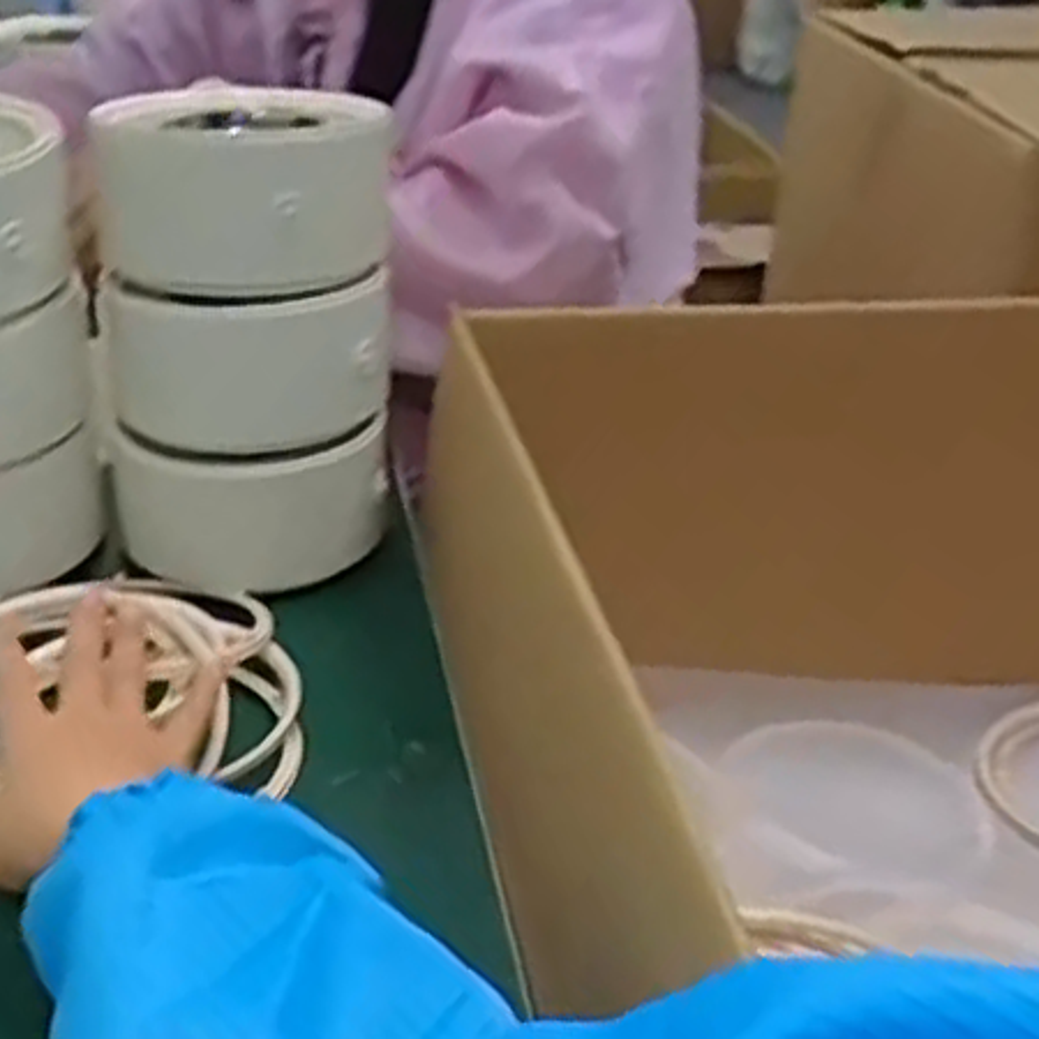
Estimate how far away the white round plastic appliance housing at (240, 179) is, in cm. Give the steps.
Edge pixels: (94, 187), (390, 187)
Actual size ~ 14.3 cm
Apparent size = 390 - 94 = 296 px
Focal length ~ 1390 px
Distance = focal length * actual size / apparent size = 1390 * 14.3 / 296 = 67.2 cm
